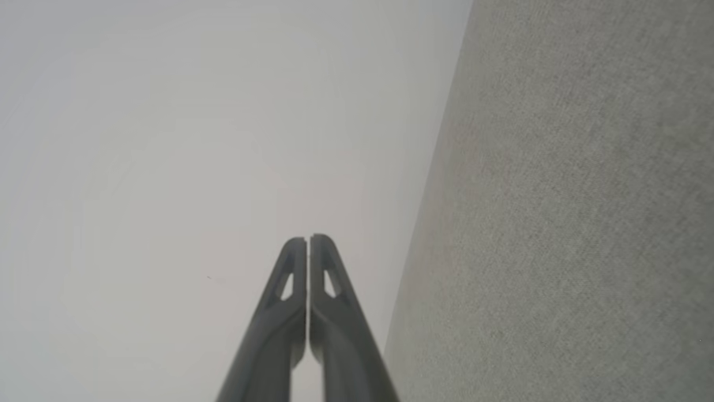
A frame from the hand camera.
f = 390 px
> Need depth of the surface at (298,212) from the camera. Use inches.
about 26.5 in
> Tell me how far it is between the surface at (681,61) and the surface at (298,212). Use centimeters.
about 56.6 cm
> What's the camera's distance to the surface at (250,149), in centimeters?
about 60.2 cm
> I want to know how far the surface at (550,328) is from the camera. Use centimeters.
about 22.8 cm
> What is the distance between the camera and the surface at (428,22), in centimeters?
about 52.4 cm
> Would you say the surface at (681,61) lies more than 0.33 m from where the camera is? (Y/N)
N
